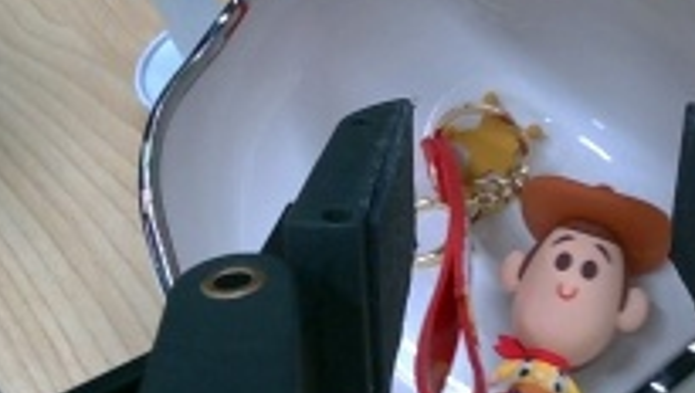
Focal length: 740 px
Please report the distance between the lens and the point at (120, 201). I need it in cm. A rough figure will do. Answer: 27 cm
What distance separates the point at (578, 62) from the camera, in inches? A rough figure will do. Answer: 7 in
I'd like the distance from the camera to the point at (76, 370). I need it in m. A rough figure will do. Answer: 0.24 m
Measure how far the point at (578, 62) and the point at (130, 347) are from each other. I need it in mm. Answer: 156 mm
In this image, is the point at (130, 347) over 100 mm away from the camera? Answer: yep
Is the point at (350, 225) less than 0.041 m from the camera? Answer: nope
